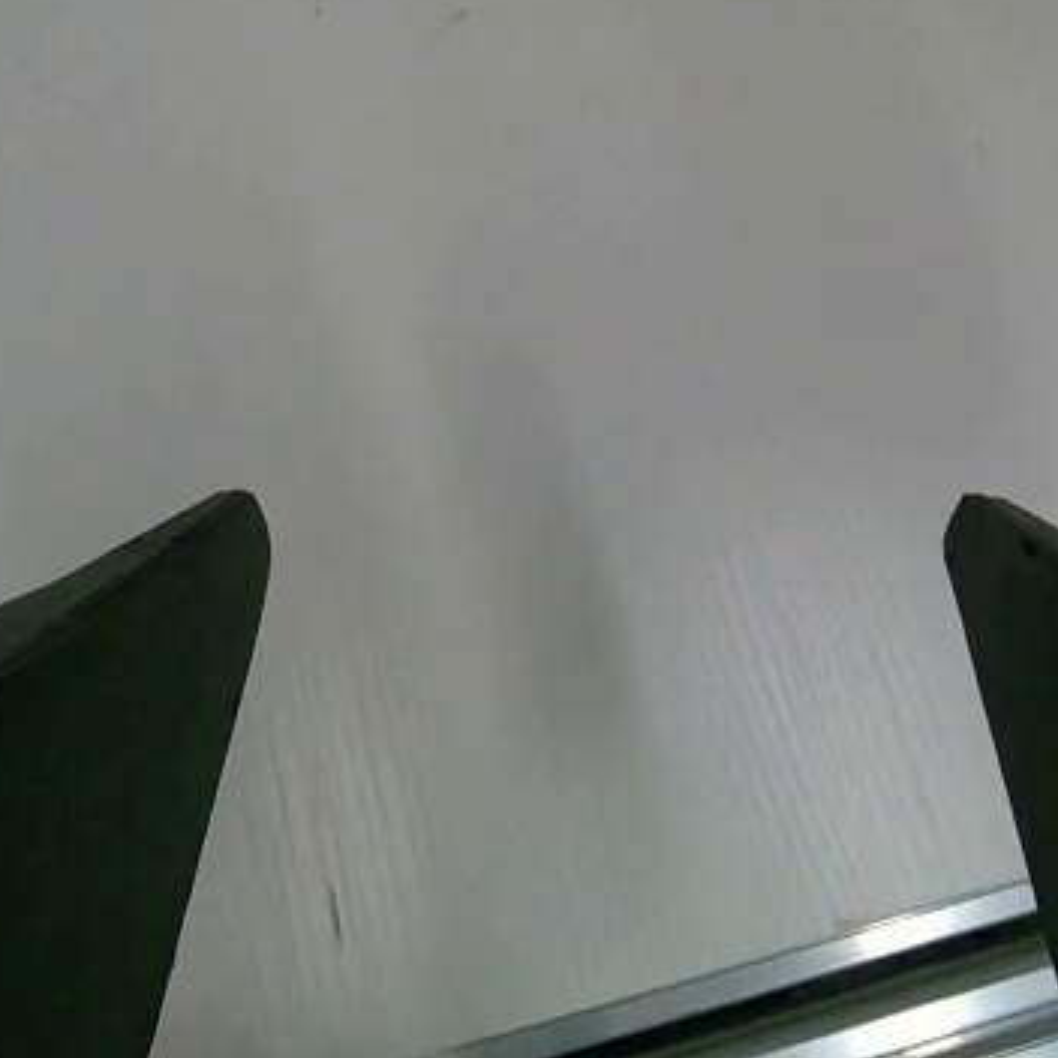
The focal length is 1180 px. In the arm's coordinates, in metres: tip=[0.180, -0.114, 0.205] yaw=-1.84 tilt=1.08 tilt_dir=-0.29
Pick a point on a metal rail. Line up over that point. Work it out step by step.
Metal rail: pixel (870, 999)
Where the gripper would land: (593, 587)
Offset right in the picture ~ 0.079 m
Offset up in the picture ~ -0.113 m
Picture right, in the arm's axes = (cos(yaw), sin(yaw)) = (cos(-1.84), sin(-1.84)) = (-0.266, -0.964)
Picture up, in the arm's axes = (-sin(yaw), cos(yaw)) = (0.964, -0.266)
Move = offset right * picture right + offset up * picture up = 0.079 * (-0.266, -0.964) + (-0.113) * (0.964, -0.266) = (-0.130, -0.046) m
Goal = tip + move = (0.180, -0.114) + (-0.130, -0.046) = (0.050, -0.160) m
Length of the move = sqrt((-0.130)**2 + (-0.046)**2) = 0.138 m
Lined up already (within 0.02 m)? 0.138 >= 0.02, so no
